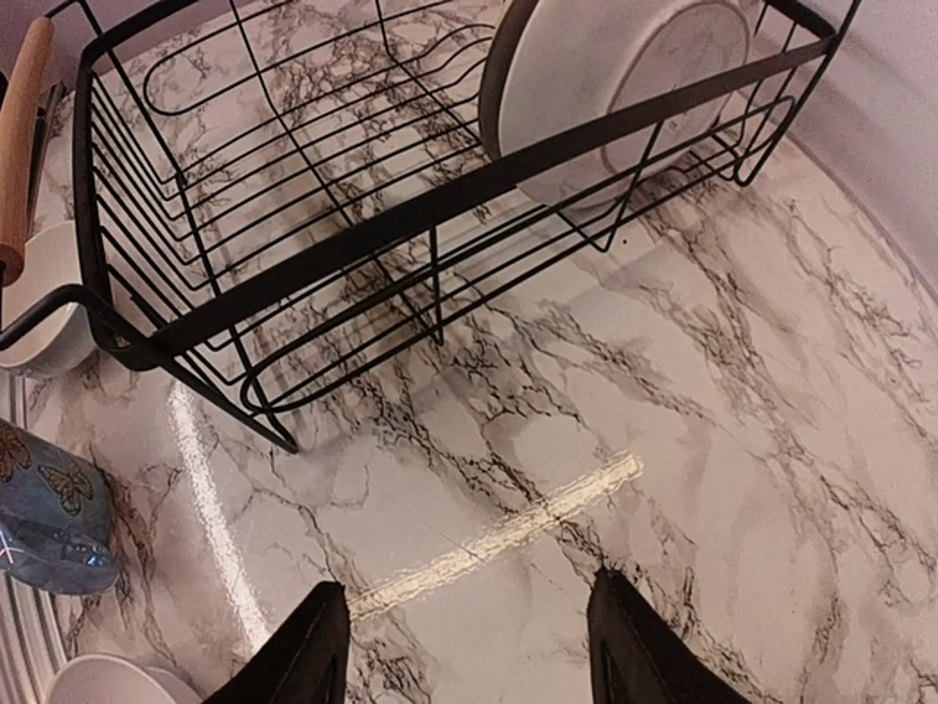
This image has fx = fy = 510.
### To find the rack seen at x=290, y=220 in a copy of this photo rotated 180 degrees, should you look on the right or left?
right

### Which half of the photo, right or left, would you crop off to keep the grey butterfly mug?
right

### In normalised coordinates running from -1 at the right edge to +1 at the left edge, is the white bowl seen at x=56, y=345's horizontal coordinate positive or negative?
positive

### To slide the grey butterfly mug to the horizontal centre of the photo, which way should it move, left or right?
right

